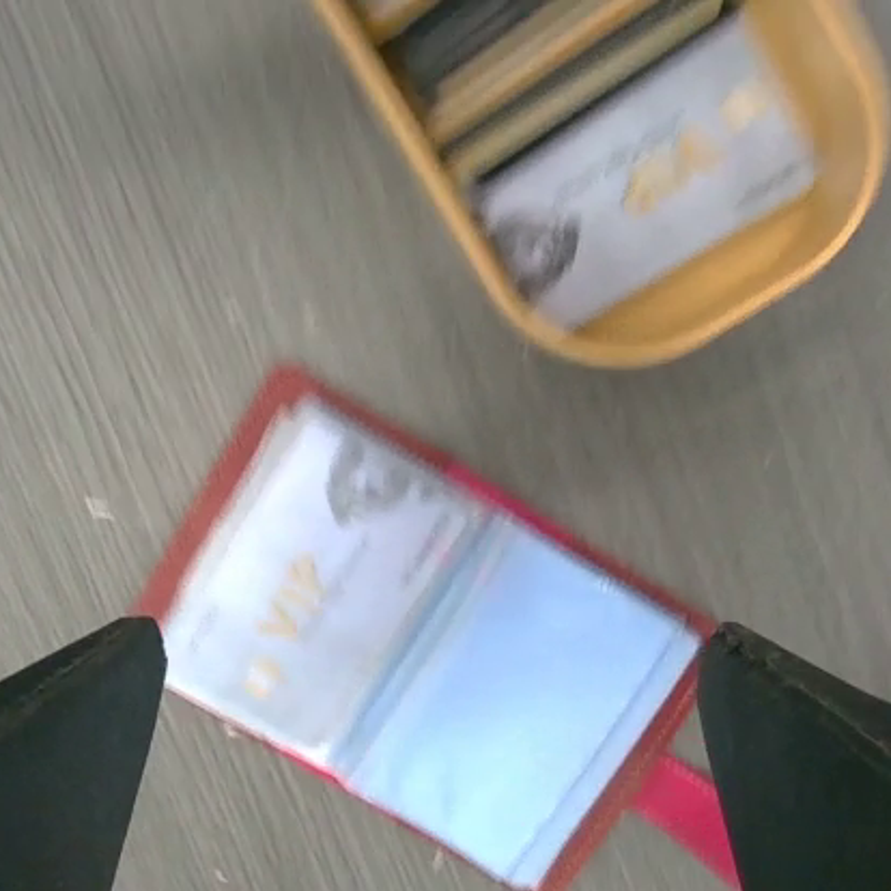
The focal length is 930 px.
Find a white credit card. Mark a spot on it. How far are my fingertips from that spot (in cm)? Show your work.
Where the fingertips would meet: pixel (422, 641), depth ≈ 14.9 cm
White credit card: pixel (676, 162), depth ≈ 24.7 cm
Forward = object depth - fingertip depth = 24.7 - 14.9 = 9.8 cm
Right of the fingertips ≈ 6.6 cm
Down from the fingertips ≈ -11.5 cm
Straight-line distance = √(forward² + right² + down²) = √(9.8² + 6.6² + (-11.5)²) = 16.5 cm
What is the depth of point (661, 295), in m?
0.25
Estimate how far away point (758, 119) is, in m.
0.24
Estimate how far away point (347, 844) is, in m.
0.29
